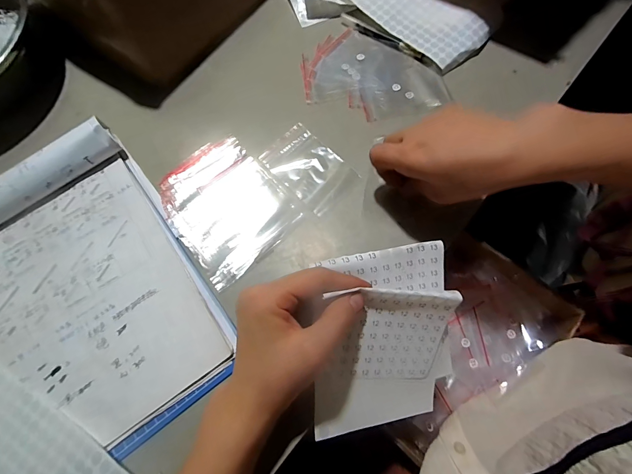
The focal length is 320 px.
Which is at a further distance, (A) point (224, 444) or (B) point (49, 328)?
(B) point (49, 328)

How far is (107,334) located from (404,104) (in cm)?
40.1

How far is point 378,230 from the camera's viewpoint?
332 millimetres

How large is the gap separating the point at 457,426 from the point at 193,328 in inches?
11.32

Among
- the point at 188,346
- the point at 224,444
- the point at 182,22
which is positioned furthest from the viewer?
the point at 182,22

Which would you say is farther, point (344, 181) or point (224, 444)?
point (344, 181)

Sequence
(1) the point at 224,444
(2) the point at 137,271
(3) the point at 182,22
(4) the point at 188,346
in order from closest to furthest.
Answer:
(1) the point at 224,444 < (4) the point at 188,346 < (2) the point at 137,271 < (3) the point at 182,22

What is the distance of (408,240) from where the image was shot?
0.325m

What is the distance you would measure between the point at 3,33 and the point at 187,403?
0.488m

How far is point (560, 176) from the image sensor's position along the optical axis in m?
0.231

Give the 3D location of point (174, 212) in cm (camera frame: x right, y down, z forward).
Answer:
(-15.3, -2.7, 35.4)

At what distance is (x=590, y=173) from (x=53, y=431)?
46.7 cm

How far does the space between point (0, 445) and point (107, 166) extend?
0.908 feet

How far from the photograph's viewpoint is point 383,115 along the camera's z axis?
0.386 metres

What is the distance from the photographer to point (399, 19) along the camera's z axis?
1.390 ft

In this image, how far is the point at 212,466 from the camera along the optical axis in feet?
0.694

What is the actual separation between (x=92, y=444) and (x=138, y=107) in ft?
1.204

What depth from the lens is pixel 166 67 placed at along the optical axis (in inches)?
15.80

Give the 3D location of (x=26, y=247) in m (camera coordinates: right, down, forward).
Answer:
(-0.300, 0.011, 0.342)

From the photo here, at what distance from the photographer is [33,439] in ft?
0.893

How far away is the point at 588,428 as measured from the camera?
0.229 metres

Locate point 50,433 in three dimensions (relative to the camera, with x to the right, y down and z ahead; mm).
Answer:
(-222, 165, 273)
